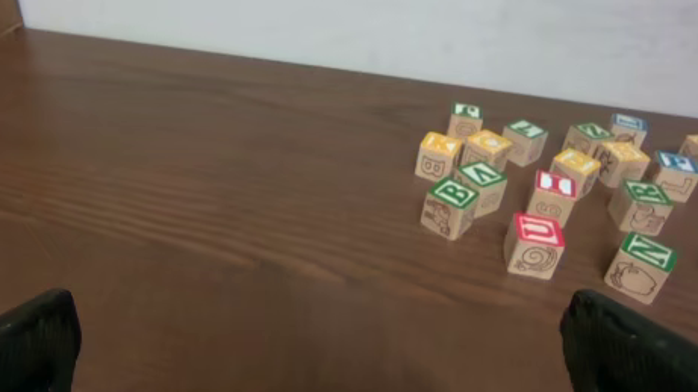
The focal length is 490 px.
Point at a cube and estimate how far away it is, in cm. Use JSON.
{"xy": [533, 248], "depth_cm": 32.4}
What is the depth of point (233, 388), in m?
0.256
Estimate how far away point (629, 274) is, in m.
0.321
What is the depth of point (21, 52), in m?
0.618
